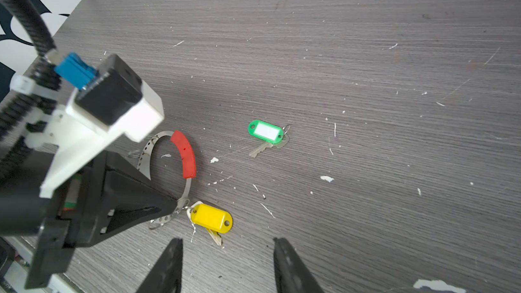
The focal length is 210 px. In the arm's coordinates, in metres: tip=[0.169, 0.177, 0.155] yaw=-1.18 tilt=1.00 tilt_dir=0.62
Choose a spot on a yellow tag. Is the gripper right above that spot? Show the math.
Yellow tag: at (210, 217)
Going straight down, the gripper lands at: (276, 248)
Gap right in the image ≈ -0.070 m
Gap up in the image ≈ 0.030 m
Image right, in the arm's axes = (cos(yaw), sin(yaw)) = (cos(-1.18), sin(-1.18)) = (0.381, -0.925)
Image up, in the arm's axes = (-sin(yaw), cos(yaw)) = (0.925, 0.381)
Move = gap right × image right + gap up × image up = -0.070 × (0.381, -0.925) + 0.030 × (0.925, 0.381) = (0.001, 0.076) m
New position = tip + move = (0.169, 0.177) + (0.001, 0.076) = (0.170, 0.253) m
Distance to move = √(0.001² + 0.076²) = 0.076 m
Lined up (within 0.02 m)? 0.076 ≥ 0.02, so no
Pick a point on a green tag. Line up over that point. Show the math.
Green tag: at (263, 130)
Going straight down, the gripper lands at: (276, 248)
Gap right in the image ≈ -0.003 m
Gap up in the image ≈ 0.127 m
Image right, in the arm's axes = (cos(yaw), sin(yaw)) = (cos(-1.18), sin(-1.18)) = (0.381, -0.925)
Image up, in the arm's axes = (-sin(yaw), cos(yaw)) = (0.925, 0.381)
Move = gap right × image right + gap up × image up = -0.003 × (0.381, -0.925) + 0.127 × (0.925, 0.381) = (0.116, 0.051) m
New position = tip + move = (0.169, 0.177) + (0.116, 0.051) = (0.285, 0.228) m
Distance to move = √(0.116² + 0.051²) = 0.127 m
Lined up before the move (within 0.02 m)? 0.127 ≥ 0.02, so no
